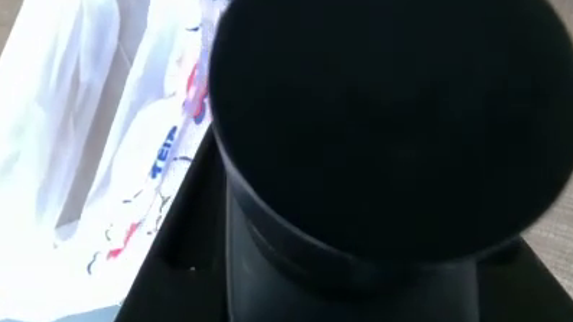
Input: Looking at this photo, what's the depth of point [31, 184]?
Output: 33.4 cm
Input: What depth does the camera see point [192, 44] at?
Output: 30.2 cm
Input: Out of point [172, 5] and point [68, 195], which one is the farther away?
Output: Point [68, 195]
